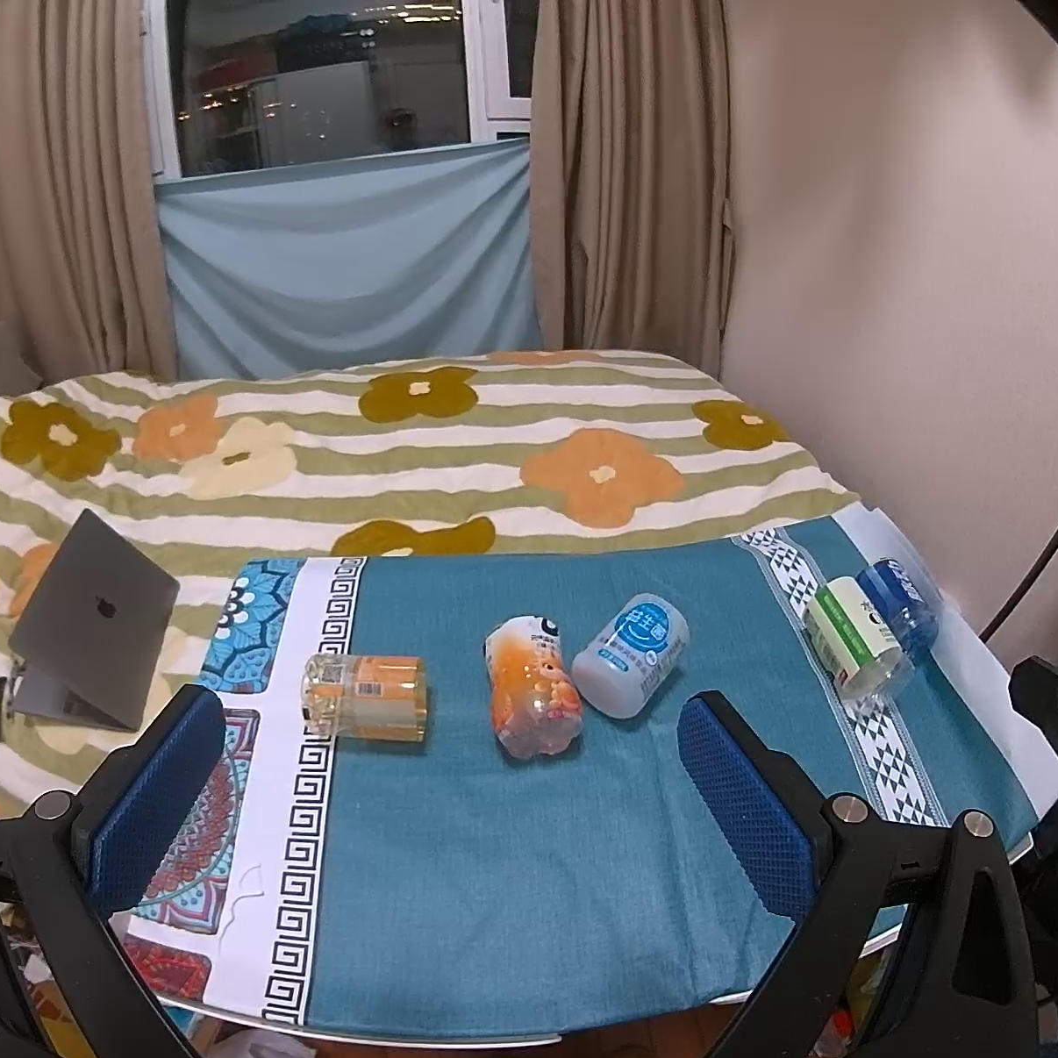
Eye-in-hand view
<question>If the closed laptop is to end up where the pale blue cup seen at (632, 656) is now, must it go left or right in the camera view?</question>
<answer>right</answer>
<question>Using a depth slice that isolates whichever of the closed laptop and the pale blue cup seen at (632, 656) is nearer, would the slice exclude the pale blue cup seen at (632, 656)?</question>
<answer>no</answer>
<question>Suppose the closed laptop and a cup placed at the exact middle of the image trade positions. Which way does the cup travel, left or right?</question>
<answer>left</answer>
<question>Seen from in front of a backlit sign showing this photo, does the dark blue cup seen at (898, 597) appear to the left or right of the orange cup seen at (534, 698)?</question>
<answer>right</answer>
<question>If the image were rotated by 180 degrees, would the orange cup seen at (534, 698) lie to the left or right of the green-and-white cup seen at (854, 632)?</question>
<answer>right</answer>
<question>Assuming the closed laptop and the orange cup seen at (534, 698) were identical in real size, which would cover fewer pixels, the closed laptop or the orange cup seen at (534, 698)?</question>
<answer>the closed laptop</answer>
